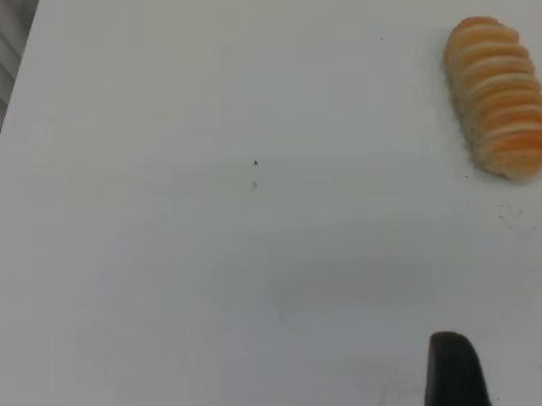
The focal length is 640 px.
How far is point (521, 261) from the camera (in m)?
0.459
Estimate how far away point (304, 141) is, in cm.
51.2
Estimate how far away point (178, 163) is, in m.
0.505
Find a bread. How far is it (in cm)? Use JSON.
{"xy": [501, 106], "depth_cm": 47.1}
